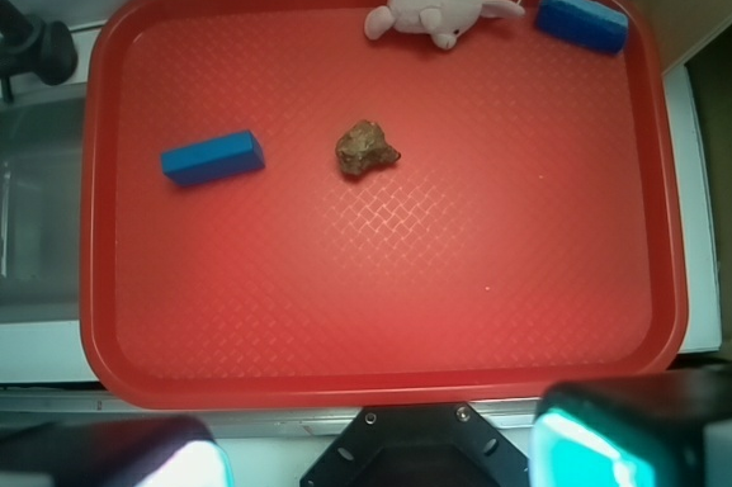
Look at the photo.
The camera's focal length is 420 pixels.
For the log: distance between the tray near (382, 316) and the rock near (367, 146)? 0.111 meters
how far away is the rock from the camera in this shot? 0.268 meters
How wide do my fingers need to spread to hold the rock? 0.037 meters
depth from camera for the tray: 0.279 meters
